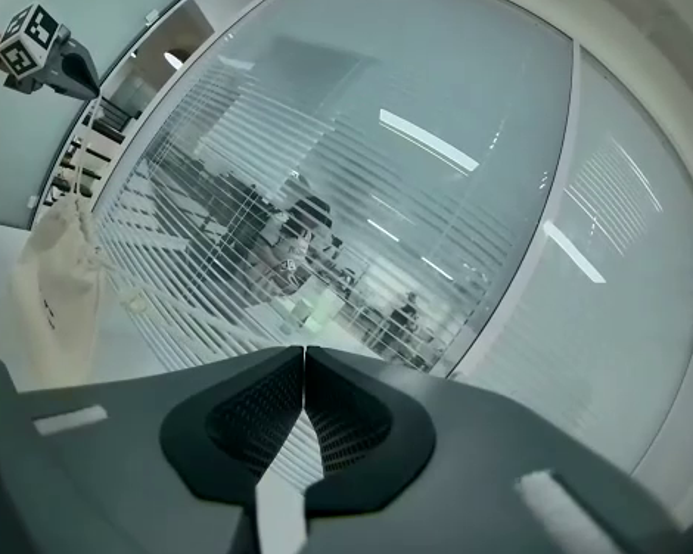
Q1. Estimate the distance from the camera to the point at (x=179, y=301).
[A] 45mm [B] 447mm [C] 208mm [D] 96mm
A1. [B] 447mm

Q2. What's the distance from my viewpoint to the point at (x=361, y=58)?
[A] 423mm [B] 249mm
A2. [A] 423mm

Q3. Please tell me the depth of the point at (x=323, y=83) as seen from the camera.
[A] 205mm [B] 431mm
A3. [B] 431mm

Q4. The point at (x=450, y=78) — depth?
[A] 2071mm [B] 1206mm [C] 702mm [D] 409mm
A4. [D] 409mm

